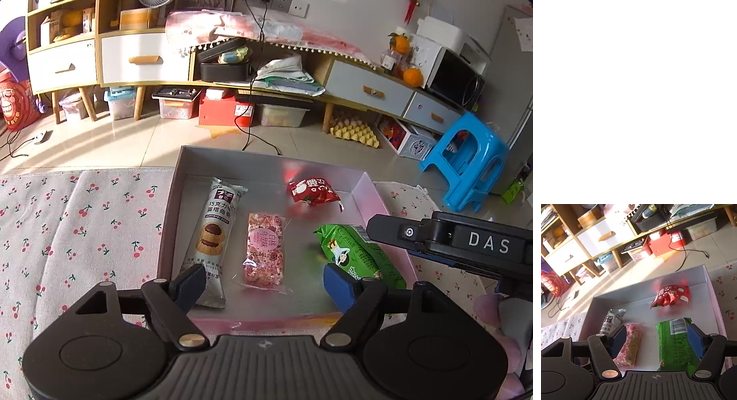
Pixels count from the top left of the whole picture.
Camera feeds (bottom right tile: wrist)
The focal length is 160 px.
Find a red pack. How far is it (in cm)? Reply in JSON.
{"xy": [670, 295], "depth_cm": 27.1}
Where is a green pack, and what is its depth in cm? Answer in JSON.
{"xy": [676, 340], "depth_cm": 18.2}
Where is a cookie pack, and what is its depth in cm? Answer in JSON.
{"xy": [612, 320], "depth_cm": 28.6}
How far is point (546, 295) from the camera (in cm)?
141.9
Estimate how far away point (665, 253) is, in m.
1.04
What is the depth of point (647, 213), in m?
0.83
